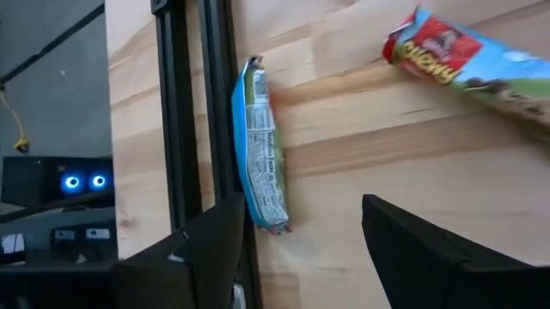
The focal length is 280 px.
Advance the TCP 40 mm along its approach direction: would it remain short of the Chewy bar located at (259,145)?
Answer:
Yep
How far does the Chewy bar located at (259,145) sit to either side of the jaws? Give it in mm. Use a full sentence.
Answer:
The left/right displacement of the Chewy bar located at (259,145) relative to the tool tip is 24 mm left.
